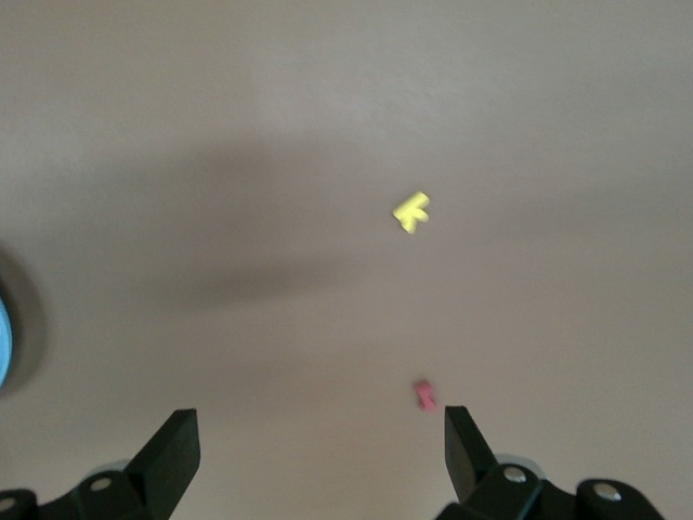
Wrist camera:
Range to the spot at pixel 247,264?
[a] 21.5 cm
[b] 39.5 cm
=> b
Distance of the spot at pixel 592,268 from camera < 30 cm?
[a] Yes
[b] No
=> b
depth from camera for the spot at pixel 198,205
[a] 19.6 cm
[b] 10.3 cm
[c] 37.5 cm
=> c
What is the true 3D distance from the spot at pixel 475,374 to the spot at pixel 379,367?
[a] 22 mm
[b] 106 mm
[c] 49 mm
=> b
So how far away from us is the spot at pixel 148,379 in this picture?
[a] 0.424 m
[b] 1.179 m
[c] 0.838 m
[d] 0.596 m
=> a
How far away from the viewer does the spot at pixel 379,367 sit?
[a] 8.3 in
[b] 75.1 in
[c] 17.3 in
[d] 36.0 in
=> c
